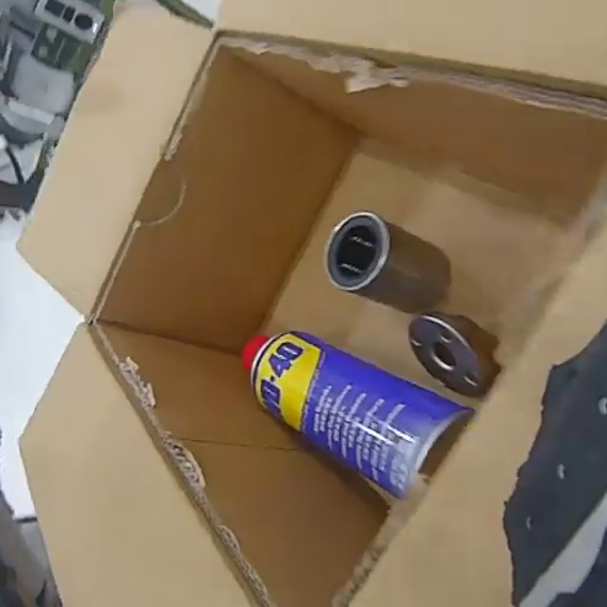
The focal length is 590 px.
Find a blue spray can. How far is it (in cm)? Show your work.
Pixel: (352, 414)
Endpoints: (321, 455), (368, 362)
Apparent size = √((368 − 321)² + (455 − 362)²) = 104 px
True size ≈ 6.5 cm
Depth = focal length × true size ÷ apparent size = 590 × 6.5 ÷ 104 = 36.9 cm
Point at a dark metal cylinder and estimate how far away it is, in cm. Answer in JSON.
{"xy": [390, 264], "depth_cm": 35.4}
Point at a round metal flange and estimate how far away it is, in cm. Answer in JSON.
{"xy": [449, 349], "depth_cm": 34.8}
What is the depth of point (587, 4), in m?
0.183
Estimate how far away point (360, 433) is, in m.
0.339
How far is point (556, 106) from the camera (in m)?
0.197
